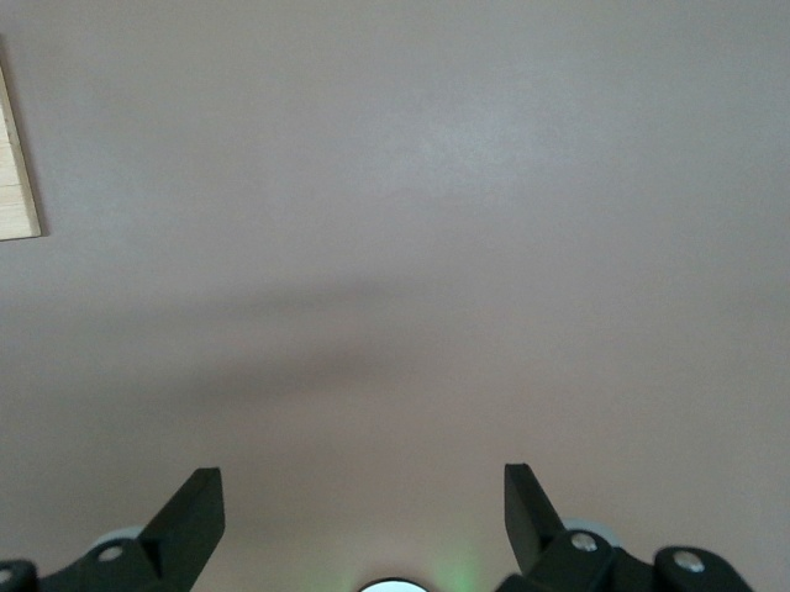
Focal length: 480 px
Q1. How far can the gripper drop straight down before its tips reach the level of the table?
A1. Approximately 46.1 cm

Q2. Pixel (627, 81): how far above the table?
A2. Approximately 0.0 cm

